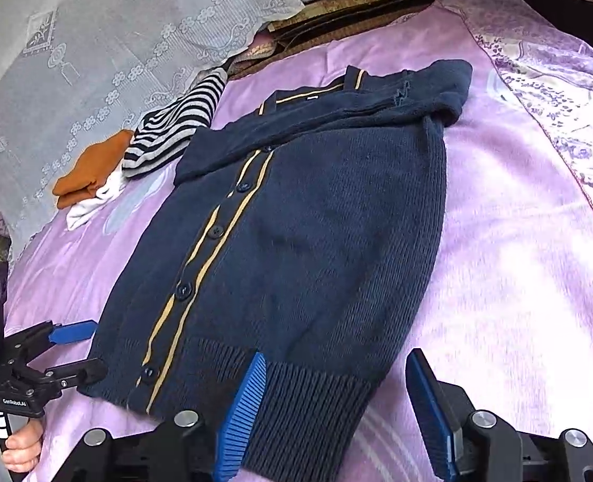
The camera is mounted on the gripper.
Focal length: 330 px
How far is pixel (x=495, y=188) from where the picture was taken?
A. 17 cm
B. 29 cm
A. 17 cm

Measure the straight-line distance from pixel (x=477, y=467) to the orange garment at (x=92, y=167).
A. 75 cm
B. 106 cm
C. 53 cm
A. 75 cm

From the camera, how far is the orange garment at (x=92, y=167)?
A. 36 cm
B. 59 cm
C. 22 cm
B. 59 cm

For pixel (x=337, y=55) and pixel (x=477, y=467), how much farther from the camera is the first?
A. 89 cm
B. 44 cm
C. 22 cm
B. 44 cm

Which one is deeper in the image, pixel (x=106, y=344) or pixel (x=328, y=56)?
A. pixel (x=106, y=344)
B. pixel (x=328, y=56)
B. pixel (x=328, y=56)

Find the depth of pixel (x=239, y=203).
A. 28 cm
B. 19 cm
A. 28 cm

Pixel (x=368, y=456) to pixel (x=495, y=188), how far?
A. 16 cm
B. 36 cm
A. 16 cm

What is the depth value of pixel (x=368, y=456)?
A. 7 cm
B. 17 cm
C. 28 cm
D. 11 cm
D. 11 cm

